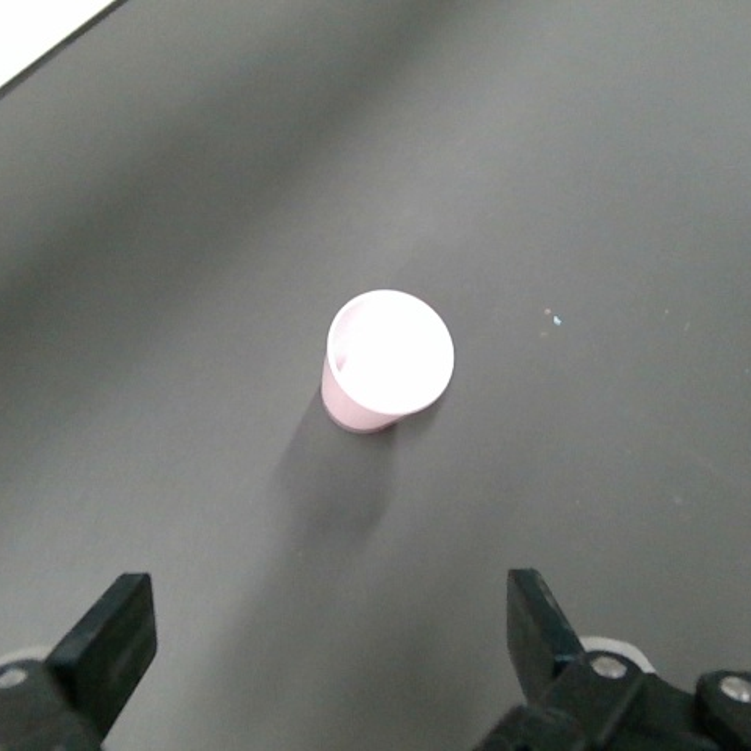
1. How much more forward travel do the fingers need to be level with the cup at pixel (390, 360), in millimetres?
Around 223 mm.
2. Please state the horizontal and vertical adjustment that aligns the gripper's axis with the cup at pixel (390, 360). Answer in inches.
Right: 0.9 in, up: 2.2 in.
